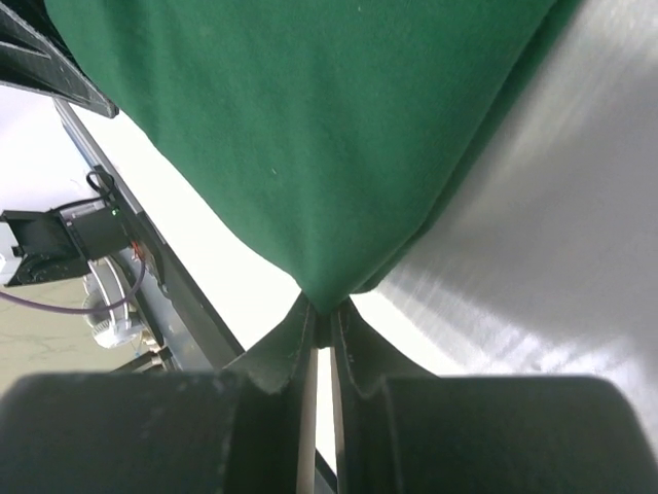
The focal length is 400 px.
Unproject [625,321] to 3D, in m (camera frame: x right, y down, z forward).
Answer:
(0.066, 0.015, 0.088)

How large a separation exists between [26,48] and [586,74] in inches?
9.42

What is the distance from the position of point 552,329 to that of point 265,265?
171 mm

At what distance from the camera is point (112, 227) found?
533mm

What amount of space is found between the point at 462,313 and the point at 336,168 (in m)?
0.061

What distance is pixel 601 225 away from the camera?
0.273 feet

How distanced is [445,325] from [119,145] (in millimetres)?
418

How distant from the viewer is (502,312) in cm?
11.5

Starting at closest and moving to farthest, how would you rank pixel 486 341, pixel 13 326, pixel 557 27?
pixel 557 27 < pixel 486 341 < pixel 13 326

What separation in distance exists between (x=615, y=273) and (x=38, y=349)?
3009 mm

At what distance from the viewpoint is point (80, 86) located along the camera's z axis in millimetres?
203

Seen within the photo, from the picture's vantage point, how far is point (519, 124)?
0.279 feet

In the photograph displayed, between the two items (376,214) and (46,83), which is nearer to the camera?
(376,214)

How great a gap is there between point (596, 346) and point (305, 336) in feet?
0.231

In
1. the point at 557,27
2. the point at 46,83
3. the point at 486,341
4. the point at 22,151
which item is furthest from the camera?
the point at 22,151

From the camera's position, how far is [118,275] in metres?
0.828

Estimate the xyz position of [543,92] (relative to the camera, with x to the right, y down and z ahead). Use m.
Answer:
(0.042, -0.032, 0.078)

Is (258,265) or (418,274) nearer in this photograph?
(418,274)

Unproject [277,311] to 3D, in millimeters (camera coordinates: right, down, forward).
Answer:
(-34, 38, 259)

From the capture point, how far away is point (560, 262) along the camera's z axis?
0.310ft

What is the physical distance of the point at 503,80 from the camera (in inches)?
3.15

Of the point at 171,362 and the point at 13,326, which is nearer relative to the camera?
the point at 171,362

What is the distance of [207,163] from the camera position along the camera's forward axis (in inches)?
6.30
